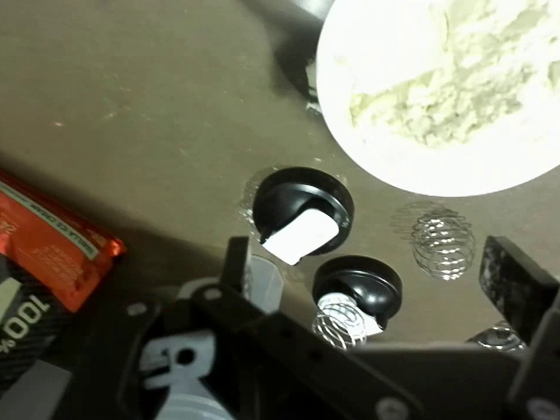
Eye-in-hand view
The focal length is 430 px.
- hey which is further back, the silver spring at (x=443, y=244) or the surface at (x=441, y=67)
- the silver spring at (x=443, y=244)
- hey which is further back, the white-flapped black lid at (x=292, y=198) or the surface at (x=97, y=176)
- the surface at (x=97, y=176)
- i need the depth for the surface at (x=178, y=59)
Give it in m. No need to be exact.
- 0.34 m
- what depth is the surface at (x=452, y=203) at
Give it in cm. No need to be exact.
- 37 cm
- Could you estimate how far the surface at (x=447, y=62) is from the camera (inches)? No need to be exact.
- 9 in
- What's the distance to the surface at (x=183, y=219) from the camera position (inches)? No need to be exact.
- 18 in
